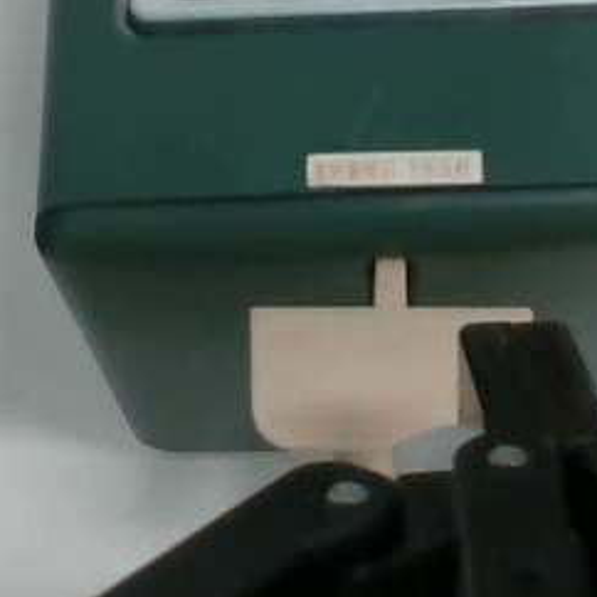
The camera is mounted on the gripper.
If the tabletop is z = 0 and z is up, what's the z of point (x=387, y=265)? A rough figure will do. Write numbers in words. fifteen centimetres
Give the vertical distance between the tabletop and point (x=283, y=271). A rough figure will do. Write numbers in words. fourteen centimetres
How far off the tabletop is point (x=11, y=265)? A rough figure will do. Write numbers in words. zero centimetres
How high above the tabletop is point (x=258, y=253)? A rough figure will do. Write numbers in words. fifteen centimetres
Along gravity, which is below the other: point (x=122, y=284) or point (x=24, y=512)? point (x=24, y=512)
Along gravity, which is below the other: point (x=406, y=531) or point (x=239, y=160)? point (x=239, y=160)
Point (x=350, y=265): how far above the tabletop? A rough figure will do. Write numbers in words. fifteen centimetres
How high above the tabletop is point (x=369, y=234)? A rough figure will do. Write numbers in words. fifteen centimetres
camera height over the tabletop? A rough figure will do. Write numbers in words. thirty-nine centimetres
